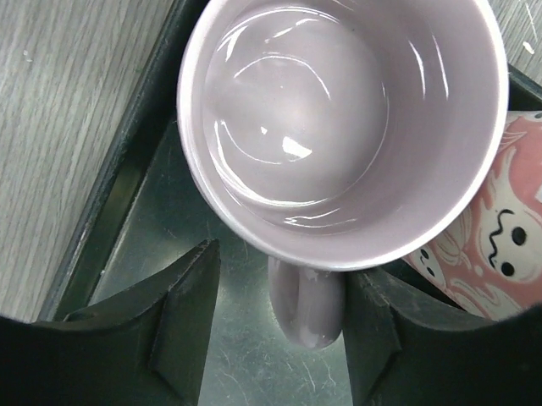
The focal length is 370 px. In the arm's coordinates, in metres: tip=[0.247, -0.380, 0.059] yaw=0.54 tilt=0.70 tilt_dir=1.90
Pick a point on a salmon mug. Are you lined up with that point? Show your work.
Salmon mug: at (343, 93)
Where the gripper would land, going straight down: (275, 249)
Error right in the image ≈ 0.030 m
Error up in the image ≈ 0.062 m
Image right, in the arm's axes = (cos(yaw), sin(yaw)) = (cos(0.54), sin(0.54)) = (0.858, 0.514)
Image up, in the arm's axes = (-sin(yaw), cos(yaw)) = (-0.514, 0.858)
Move = error right × image right + error up × image up = 0.030 × (0.858, 0.514) + 0.062 × (-0.514, 0.858) = (-0.006, 0.069) m
Goal = tip + move = (0.247, -0.380) + (-0.006, 0.069) = (0.241, -0.311) m
Length of the move = √((-0.006)² + 0.069²) = 0.069 m
Lined up (within 0.02 m)? 0.069 ≥ 0.02, so no
